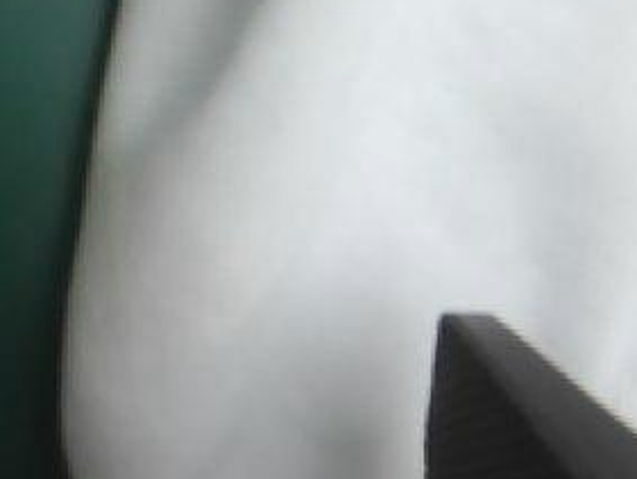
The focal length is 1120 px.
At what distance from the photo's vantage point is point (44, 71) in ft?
0.405

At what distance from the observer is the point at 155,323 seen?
12.6 cm

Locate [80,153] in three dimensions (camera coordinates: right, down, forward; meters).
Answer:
(-0.027, -0.010, 0.127)

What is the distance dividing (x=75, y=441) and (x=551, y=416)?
0.181 ft

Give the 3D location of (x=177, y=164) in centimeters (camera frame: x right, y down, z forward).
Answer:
(-1.6, -0.8, 12.5)

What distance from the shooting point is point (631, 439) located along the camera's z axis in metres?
0.097

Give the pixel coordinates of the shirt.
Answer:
(474,19)

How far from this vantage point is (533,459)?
3.80 inches

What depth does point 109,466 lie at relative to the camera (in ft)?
0.419

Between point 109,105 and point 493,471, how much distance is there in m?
0.056

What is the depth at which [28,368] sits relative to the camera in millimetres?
128

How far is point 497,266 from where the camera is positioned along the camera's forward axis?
14.8 cm

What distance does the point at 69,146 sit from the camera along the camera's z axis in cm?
12.6

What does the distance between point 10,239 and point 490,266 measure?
6.1 centimetres
